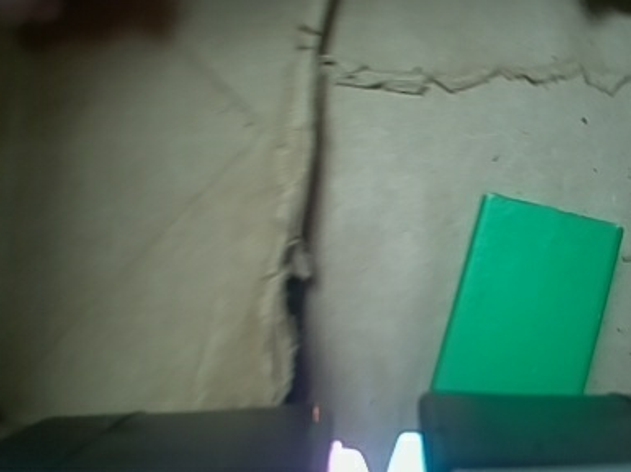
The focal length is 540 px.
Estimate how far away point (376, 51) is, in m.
0.131
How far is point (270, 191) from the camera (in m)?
0.129
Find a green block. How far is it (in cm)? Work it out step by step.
Pixel: (538, 268)
Endpoints: (457, 290), (598, 326)
Size in the image = sqrt((598 - 457)^2 + (326 - 290)^2) = 146 px
Actual size ≈ 2.8 cm
Depth = focal length * actual size / size in the image = 540 * 2.8 / 146 = 10.4 cm
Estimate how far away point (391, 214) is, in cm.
12.4
